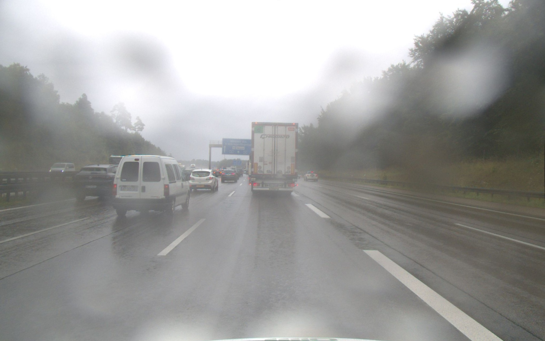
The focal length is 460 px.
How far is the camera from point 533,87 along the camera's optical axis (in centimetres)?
3559

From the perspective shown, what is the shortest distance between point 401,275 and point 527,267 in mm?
2478

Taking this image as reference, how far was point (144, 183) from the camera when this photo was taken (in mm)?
13775

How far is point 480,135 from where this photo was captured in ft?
155

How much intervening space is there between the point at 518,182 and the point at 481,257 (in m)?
24.3

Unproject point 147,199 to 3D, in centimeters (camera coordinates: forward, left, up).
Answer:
(1374, 388, -92)

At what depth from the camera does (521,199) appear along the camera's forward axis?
25.9 m

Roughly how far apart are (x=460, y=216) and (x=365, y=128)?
62.1 metres

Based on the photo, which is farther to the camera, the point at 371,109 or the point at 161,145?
the point at 371,109

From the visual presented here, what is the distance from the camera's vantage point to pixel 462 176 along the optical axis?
1473 inches

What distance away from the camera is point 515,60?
35.2 meters

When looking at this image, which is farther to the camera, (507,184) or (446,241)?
(507,184)

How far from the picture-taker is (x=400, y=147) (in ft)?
256

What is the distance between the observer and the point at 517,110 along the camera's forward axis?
38.3 m

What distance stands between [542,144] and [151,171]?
30353mm

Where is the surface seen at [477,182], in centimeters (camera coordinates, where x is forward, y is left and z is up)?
(3410, -1493, -106)

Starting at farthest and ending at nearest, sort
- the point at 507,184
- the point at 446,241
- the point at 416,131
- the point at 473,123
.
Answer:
the point at 416,131
the point at 473,123
the point at 507,184
the point at 446,241

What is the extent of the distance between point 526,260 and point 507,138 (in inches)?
1280

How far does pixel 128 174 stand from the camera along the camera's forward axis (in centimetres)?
1371

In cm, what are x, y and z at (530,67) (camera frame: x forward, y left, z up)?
(3576, -1975, 743)

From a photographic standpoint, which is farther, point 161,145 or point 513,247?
point 161,145

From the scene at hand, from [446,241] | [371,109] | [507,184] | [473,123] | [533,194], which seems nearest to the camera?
[446,241]

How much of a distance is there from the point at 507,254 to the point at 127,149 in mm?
10480
